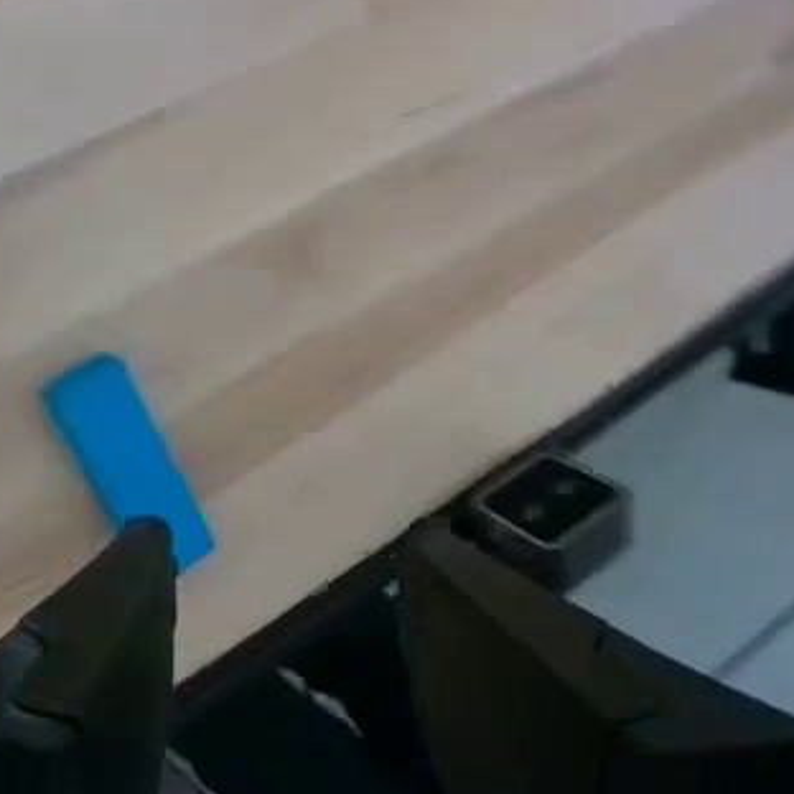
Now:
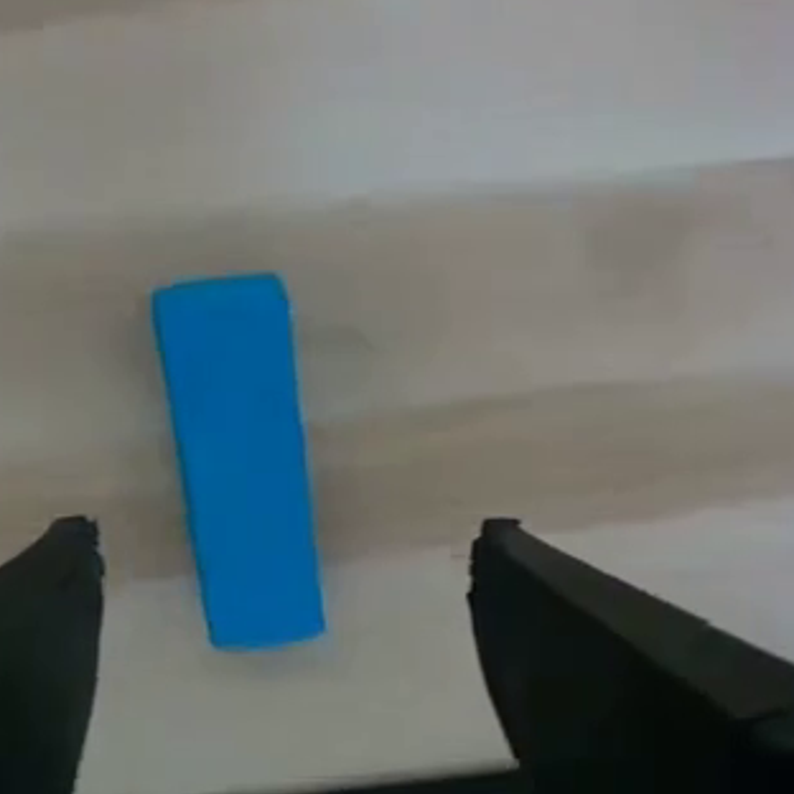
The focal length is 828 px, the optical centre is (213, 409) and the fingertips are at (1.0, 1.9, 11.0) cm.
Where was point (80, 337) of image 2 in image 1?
[1, 434]
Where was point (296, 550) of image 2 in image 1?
[183, 505]
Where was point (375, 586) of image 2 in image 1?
[232, 505]
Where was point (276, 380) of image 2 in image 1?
[136, 413]
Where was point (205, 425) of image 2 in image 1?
[105, 457]
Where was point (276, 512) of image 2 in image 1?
[164, 489]
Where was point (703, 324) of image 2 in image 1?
[347, 279]
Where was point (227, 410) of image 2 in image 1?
[115, 442]
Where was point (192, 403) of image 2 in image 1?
[93, 447]
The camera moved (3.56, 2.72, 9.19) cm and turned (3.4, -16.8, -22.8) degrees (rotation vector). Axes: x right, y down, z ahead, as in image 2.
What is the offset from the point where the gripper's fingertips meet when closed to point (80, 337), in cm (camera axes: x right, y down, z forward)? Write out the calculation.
Same point in image 1: (1, 434)
Lens distortion: small
With the camera's turn undone = (1, 434) rotated by (-3.4, 16.8, 22.8) degrees = (239, 446)
Shift in x = 239 − 80 = 159 px
Pixels from centre = 239 − 213 = 26 px
Depth = (focal length × move right − pixels from centre × move ahead) ÷ shift = (828 × 3.56 − 26 × 9.19) ÷ 159 = (2947.68 − 238.94) ÷ 159 = 2708.74 ÷ 159 = 17.0 cm
Right of the camera = (x − centre x) × depth ÷ focal length = (80 − 213) × 17.0 ÷ 828 = -2.7 cm
Down from the camera = (y − centre y) × depth ÷ focal length = (337 − 409) × 17.0 ÷ 828 = -1.5 cm
From the fingertips = (right, down, depth) − fingertips = (-2.7, -1.5, 17.0) − (1.0, 1.9, 11.0) = (-3.7, -3.4, 6.0) cm
Between the fingers? no
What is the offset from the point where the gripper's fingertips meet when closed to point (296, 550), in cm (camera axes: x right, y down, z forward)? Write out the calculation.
Same point in image 1: (183, 505)
Lens distortion: small
With the camera's turn undone = (183, 505) rotated by (-3.4, 16.8, 22.8) degrees = (378, 587)
Shift in x = 378 − 296 = 82 px
Pixels from centre = 378 − 213 = 165 px
Depth = (focal length × move right − pixels from centre × move ahead) ÷ shift = (828 × 3.56 − 165 × 9.19) ÷ 82 = (2947.68 − 1516.35) ÷ 82 = 1431.33 ÷ 82 = 17.5 cm
Right of the camera = (x − centre x) × depth ÷ focal length = (296 − 213) × 17.5 ÷ 828 = 1.8 cm
Down from the camera = (y − centre y) × depth ÷ focal length = (550 − 409) × 17.5 ÷ 828 = 3.0 cm
From the fingertips = (right, down, depth) − fingertips = (1.8, 3.0, 17.5) − (1.0, 1.9, 11.0) = (0.8, 1.1, 6.5) cm
Between the fingers? no
